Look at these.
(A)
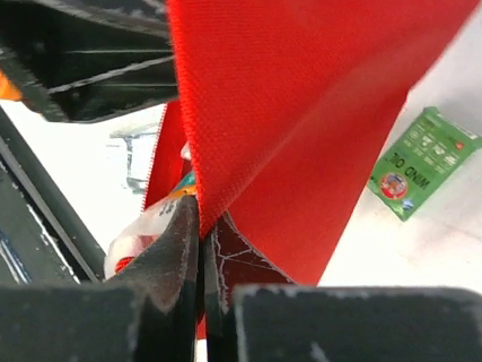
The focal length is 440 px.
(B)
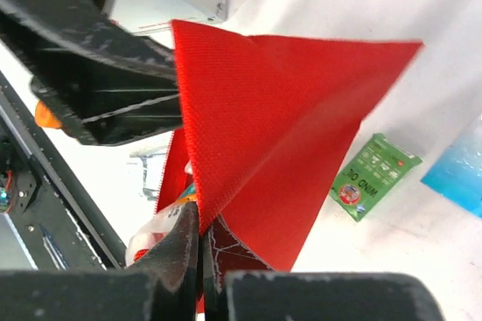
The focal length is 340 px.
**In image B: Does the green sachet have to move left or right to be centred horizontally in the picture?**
Left

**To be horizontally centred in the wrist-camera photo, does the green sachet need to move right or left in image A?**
Left

